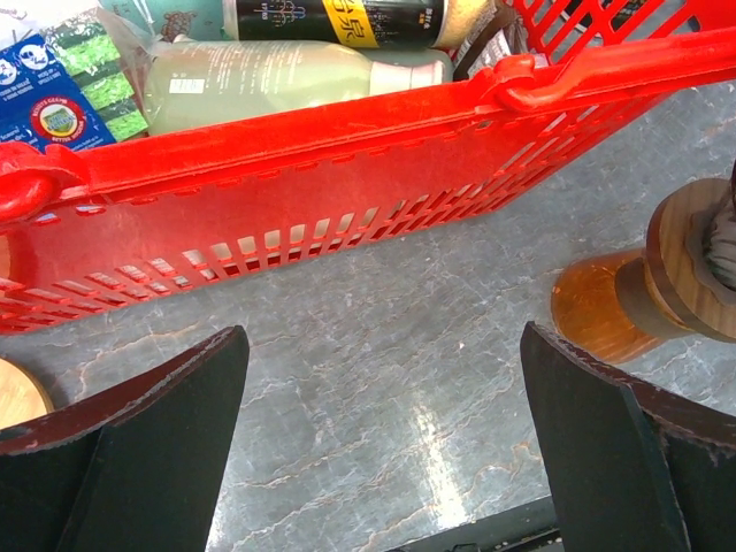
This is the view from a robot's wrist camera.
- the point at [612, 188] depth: 448 mm
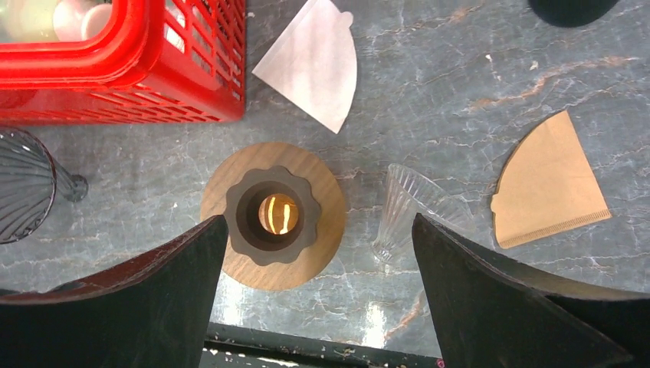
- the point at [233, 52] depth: 308 mm
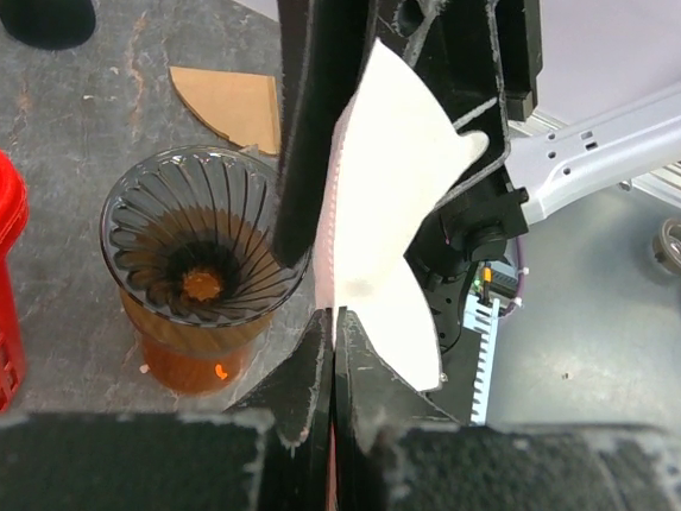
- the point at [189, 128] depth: 539 mm
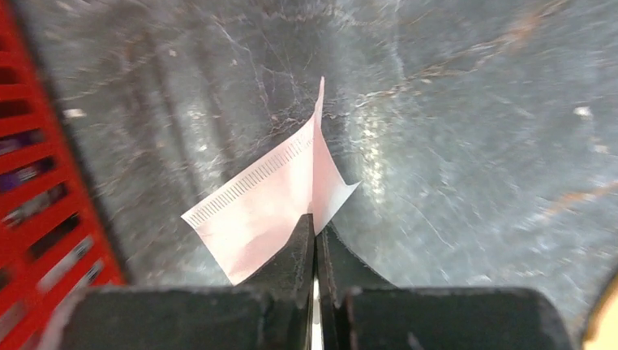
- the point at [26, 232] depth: 145 mm
